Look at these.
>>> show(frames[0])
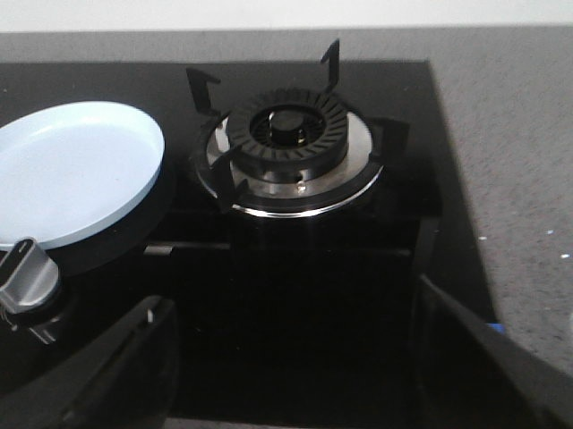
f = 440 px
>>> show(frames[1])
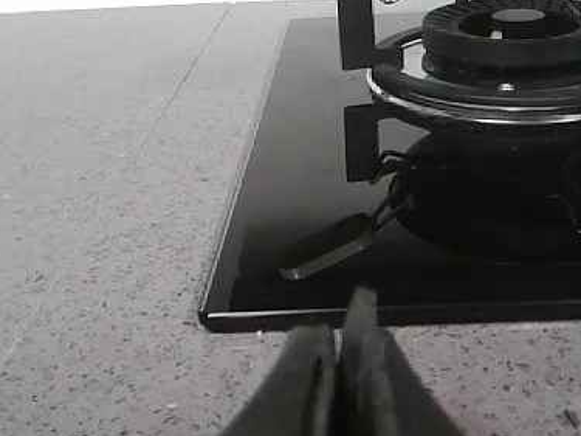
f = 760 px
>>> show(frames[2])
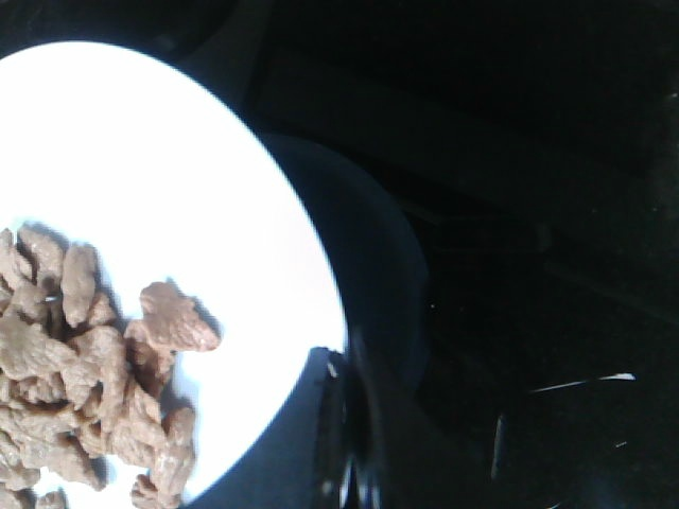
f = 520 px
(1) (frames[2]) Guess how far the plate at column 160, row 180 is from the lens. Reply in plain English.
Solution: It's roughly 15.0 cm from the lens.
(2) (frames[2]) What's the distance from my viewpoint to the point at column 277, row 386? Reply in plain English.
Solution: It's roughly 14.0 cm from the lens.
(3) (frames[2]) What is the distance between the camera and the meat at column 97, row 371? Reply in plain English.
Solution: Maybe 16.1 cm.
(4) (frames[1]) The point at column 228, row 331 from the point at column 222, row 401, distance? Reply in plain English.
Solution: Approximately 3.3 cm.
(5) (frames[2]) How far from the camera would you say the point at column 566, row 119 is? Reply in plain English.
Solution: 17.4 cm.
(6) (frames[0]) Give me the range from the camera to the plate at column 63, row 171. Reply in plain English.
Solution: The camera is 40.4 cm from the plate at column 63, row 171.
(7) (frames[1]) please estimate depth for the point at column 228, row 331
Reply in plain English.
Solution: 24.9 cm or so.
